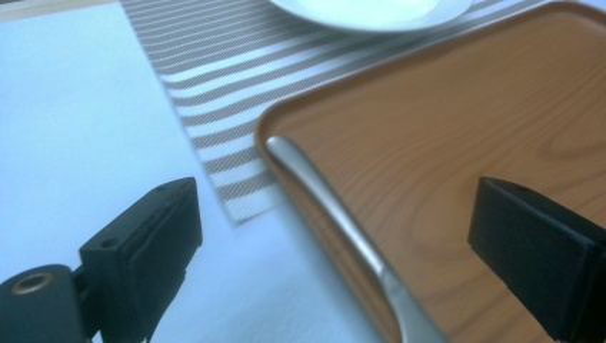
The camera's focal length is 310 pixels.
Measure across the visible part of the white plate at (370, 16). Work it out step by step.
True size ≈ 13.3 cm
Edge pixels: (297, 16), (458, 16)
Size in pixels = 458 − 297 = 161 px
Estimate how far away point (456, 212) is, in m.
0.18
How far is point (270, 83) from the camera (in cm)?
24.7
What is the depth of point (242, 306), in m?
0.15
